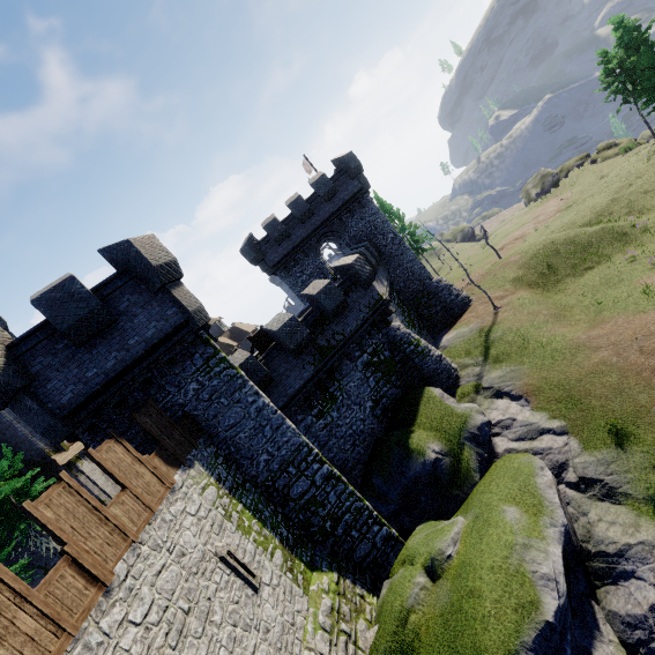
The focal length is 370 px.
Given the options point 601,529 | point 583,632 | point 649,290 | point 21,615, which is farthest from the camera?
point 649,290

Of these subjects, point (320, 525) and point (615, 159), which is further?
point (615, 159)

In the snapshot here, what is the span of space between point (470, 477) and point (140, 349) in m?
14.4

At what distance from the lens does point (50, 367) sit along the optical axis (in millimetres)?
11374

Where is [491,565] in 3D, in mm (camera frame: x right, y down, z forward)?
(4630, 6696, 10365)

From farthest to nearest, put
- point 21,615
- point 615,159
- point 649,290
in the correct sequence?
point 615,159 > point 649,290 > point 21,615

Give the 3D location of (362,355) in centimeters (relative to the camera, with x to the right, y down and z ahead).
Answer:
(208, 164, 2191)

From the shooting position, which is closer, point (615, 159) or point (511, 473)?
point (511, 473)

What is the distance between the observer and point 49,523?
7164 mm

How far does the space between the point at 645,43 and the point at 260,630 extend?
2241 inches

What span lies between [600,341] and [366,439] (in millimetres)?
12773

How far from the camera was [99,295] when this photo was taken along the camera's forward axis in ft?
39.8

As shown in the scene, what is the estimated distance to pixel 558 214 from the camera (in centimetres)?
4356

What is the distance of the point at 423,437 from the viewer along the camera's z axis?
1867cm

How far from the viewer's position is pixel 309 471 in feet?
47.2

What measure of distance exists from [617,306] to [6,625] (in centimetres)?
2452

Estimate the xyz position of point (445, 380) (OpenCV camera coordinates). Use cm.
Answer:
(717, 322, 2224)

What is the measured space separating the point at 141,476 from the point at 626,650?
14.0 metres

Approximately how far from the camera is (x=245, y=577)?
397 inches

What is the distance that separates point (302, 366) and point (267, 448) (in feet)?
21.2

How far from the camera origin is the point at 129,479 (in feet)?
30.6

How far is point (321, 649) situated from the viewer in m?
10.2

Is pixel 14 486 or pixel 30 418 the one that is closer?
pixel 30 418
